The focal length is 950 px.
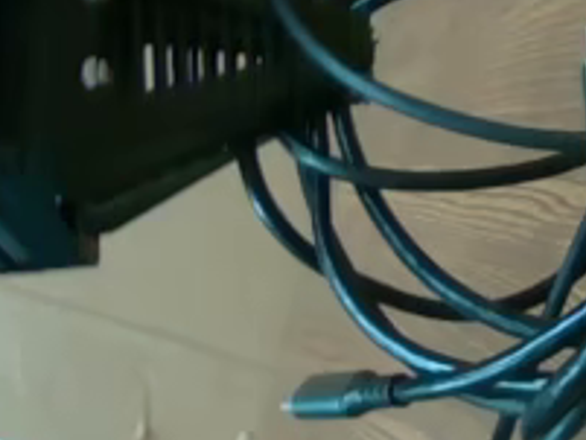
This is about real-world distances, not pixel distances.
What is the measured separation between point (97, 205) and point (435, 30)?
633 millimetres

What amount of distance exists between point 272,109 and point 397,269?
463 mm

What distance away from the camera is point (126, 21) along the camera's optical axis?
0.215 meters

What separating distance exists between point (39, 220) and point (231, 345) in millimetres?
771

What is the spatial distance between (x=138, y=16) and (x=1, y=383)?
78.4cm

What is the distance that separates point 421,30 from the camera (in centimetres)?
85.3

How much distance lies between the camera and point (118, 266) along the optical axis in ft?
3.125

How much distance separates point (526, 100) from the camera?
0.569 metres

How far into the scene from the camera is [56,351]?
943 millimetres

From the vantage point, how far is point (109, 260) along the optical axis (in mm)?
951

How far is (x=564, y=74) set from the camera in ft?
1.738

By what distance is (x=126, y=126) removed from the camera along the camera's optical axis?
204mm

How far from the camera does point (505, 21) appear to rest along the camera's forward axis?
648 mm

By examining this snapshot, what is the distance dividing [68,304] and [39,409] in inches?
4.19

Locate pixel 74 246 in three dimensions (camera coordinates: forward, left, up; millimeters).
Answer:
(233, 52, -7)

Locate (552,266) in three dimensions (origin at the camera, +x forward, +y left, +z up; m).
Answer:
(0.468, -0.131, -0.024)

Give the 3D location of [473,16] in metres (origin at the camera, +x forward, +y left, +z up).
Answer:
(0.725, -0.140, 0.156)

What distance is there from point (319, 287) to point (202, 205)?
0.154 m
